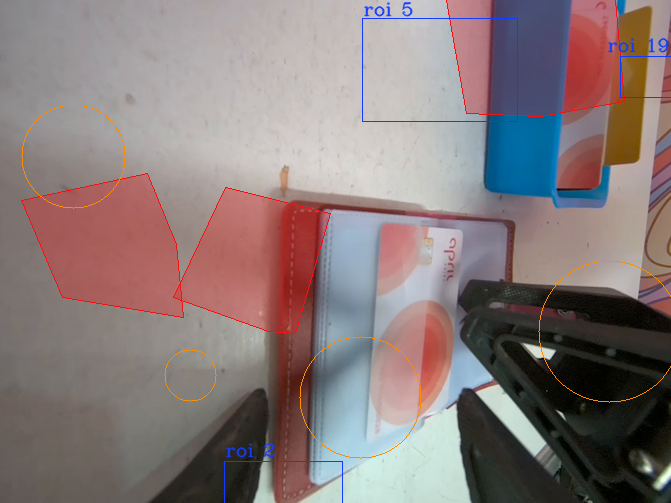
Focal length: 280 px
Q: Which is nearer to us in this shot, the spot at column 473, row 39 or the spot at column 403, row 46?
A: The spot at column 403, row 46
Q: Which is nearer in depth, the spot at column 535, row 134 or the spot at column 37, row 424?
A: The spot at column 37, row 424
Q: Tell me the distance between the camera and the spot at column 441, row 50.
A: 0.130 m
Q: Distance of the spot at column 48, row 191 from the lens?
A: 0.071 m
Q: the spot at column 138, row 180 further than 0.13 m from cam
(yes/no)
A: No
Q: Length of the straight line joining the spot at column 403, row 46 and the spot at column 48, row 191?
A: 0.125 m
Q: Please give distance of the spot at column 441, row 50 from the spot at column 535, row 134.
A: 0.060 m
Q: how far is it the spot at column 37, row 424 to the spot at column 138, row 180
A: 0.059 m
